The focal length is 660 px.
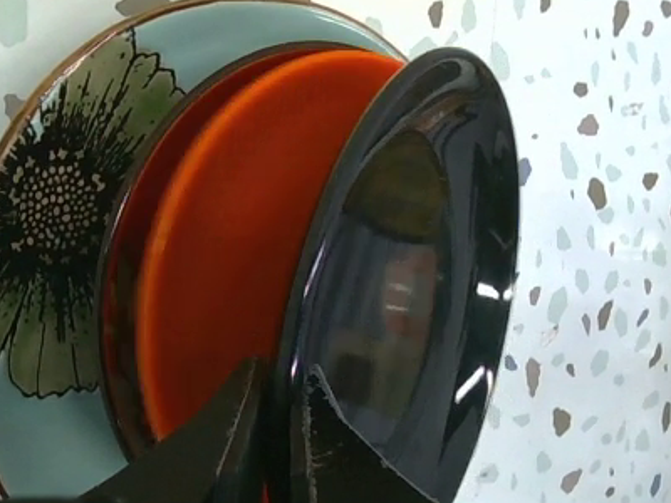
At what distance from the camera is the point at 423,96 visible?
0.545 ft

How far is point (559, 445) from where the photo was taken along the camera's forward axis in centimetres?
35.7

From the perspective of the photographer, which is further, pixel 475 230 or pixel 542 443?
pixel 542 443

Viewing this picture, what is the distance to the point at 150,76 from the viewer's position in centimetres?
18.5

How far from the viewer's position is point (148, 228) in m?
0.154

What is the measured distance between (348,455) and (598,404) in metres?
0.333

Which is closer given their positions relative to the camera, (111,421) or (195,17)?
(111,421)

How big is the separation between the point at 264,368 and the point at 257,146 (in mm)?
59

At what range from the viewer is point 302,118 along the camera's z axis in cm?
17.8

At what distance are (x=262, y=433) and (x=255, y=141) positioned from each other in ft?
0.251

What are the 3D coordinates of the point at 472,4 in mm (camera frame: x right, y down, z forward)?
(61, -110, 296)

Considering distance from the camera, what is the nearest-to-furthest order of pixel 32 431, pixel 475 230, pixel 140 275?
pixel 140 275, pixel 32 431, pixel 475 230

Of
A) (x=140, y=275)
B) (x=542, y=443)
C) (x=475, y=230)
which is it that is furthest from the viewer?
(x=542, y=443)

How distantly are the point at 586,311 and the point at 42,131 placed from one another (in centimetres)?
30.3

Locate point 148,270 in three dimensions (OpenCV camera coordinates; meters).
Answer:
(-0.041, 0.004, 0.143)

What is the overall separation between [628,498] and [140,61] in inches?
15.41

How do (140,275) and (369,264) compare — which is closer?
(140,275)

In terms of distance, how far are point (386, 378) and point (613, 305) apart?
0.232 metres

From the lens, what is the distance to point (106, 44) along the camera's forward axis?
170 mm

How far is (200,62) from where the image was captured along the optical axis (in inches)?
7.67

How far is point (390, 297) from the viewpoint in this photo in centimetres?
20.2

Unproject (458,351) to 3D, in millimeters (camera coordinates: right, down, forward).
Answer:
(43, 35, 229)

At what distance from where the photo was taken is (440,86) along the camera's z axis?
0.555 ft
